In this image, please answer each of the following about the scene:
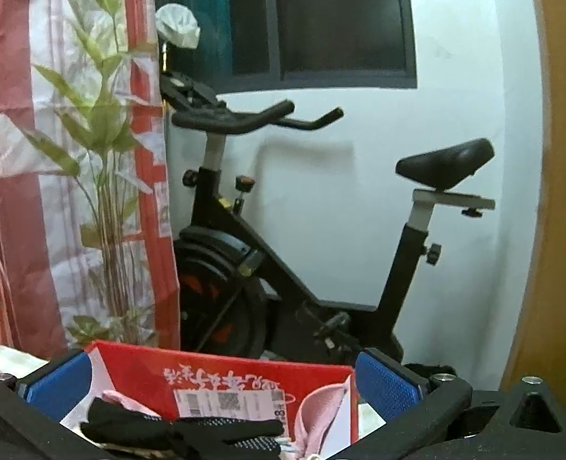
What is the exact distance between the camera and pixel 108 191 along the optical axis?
87.2 centimetres

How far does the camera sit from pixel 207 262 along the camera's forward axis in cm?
116.9

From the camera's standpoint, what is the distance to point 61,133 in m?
0.732

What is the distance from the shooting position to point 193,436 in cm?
30.6

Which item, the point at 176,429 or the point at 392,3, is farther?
the point at 392,3

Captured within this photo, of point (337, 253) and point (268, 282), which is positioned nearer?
point (268, 282)

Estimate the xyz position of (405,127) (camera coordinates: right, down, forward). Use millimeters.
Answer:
(376, -309, 1167)

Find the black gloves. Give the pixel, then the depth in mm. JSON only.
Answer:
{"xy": [189, 430], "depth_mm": 312}

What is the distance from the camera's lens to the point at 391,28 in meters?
1.221

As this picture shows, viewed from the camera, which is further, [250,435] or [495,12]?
[495,12]

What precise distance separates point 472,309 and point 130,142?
3.648 feet

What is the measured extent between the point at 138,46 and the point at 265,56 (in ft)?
2.090

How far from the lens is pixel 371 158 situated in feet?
4.025

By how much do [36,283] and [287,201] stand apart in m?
0.854

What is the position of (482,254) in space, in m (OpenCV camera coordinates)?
(0.616, 0.065, 1.139)

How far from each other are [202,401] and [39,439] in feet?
1.350

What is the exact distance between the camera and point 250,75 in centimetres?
146.2

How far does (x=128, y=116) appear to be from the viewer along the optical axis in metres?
0.898
